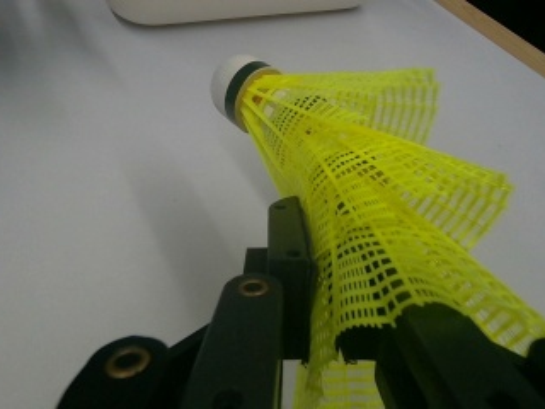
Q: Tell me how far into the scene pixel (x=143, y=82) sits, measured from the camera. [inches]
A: 9.7 inches.
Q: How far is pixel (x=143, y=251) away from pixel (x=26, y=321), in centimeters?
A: 5.2 centimeters.
